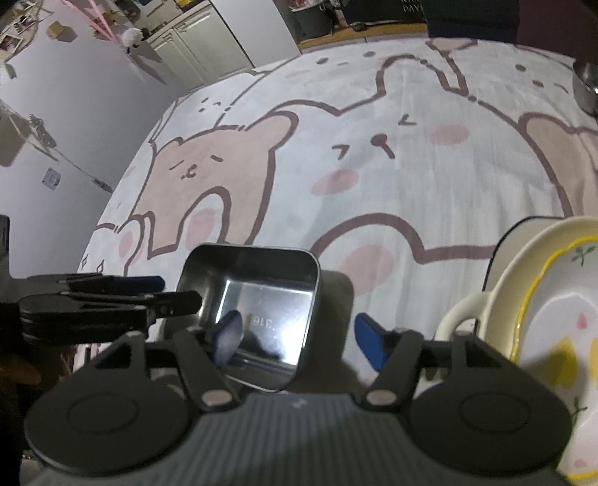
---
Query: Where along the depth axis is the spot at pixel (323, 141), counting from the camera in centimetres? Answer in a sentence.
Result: Its depth is about 31.7 cm.
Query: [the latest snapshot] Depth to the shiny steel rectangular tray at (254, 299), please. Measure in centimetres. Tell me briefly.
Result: About 25.9 cm from the camera.
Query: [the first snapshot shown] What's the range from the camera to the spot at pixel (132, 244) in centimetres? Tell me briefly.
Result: Roughly 39.7 cm.
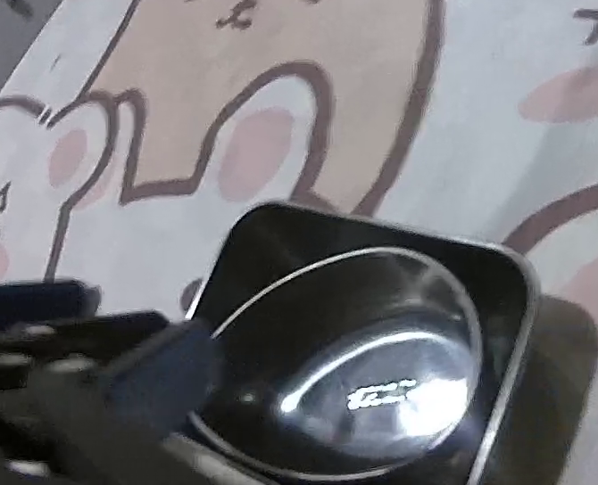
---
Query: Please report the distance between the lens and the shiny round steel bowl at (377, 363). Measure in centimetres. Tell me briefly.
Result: Approximately 27.9 cm.
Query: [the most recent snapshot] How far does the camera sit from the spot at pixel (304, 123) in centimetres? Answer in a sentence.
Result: It's about 36.7 cm away.
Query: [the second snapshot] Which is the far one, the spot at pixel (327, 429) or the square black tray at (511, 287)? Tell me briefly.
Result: The spot at pixel (327, 429), I'd say.
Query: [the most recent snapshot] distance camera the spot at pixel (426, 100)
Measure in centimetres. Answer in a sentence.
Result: I'd estimate 32.9 cm.
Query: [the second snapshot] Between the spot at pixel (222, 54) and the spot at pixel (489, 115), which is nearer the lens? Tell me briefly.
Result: Looks like the spot at pixel (489, 115).
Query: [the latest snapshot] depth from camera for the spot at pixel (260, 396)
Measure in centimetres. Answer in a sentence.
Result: That's 28.6 cm.
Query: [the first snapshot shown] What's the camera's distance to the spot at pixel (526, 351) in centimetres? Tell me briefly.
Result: Roughly 14.3 cm.
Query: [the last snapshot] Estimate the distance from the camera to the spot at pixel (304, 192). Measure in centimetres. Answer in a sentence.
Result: It's roughly 34.4 cm from the lens.
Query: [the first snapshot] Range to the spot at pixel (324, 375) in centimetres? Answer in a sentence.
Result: It's roughly 20.6 cm from the lens.
